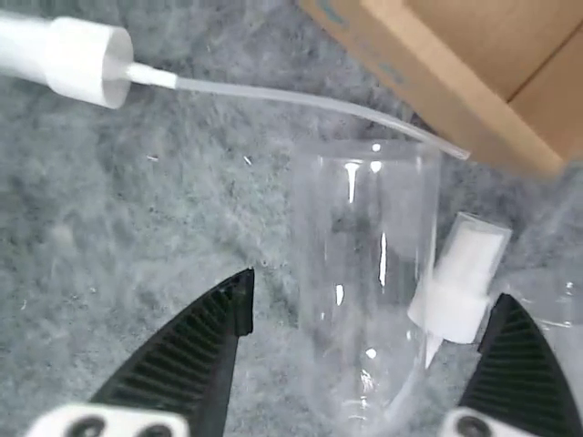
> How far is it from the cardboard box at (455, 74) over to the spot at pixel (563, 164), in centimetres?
3.1 centimeters
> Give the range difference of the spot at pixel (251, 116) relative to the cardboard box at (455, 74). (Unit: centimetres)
5.7 centimeters
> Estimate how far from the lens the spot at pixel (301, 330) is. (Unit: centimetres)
16.1 centimeters
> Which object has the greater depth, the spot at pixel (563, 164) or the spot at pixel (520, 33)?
the spot at pixel (520, 33)
